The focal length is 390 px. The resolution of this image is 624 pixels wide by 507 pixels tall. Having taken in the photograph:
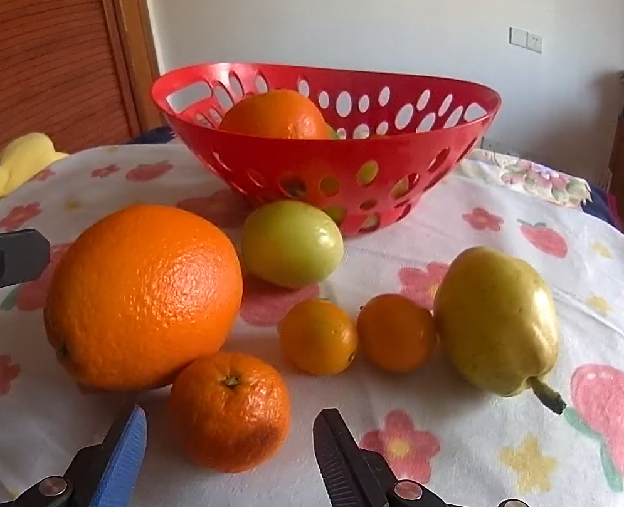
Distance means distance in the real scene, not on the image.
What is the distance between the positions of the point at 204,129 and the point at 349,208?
0.093m

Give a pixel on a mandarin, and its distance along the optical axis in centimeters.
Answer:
[231, 412], 11.6 centimeters

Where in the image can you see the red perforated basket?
[328,77]

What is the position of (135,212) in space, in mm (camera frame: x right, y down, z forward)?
(-68, -18, 140)

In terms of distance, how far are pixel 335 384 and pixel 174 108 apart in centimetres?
24.1

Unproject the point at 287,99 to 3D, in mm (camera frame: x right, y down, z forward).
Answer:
(-12, -106, 250)

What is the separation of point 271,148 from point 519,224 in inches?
9.10

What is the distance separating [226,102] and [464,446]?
0.318 metres

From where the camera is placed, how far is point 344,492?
81 mm

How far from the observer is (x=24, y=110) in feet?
2.313

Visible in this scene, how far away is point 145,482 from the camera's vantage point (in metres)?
0.123

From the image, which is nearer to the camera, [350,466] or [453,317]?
[350,466]

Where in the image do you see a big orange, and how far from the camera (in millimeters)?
(146, 296), 121 millimeters

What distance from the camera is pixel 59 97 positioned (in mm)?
806

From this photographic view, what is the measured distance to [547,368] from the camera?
0.139 metres

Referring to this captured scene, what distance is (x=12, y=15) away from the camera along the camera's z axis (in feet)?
1.921

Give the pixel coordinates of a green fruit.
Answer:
[293,243]

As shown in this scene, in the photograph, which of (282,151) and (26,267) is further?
(282,151)

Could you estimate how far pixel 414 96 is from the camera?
329 millimetres

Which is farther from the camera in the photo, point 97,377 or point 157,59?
point 157,59

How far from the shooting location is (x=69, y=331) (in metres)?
0.112

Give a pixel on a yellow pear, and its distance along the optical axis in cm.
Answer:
(497, 321), 14.5 cm
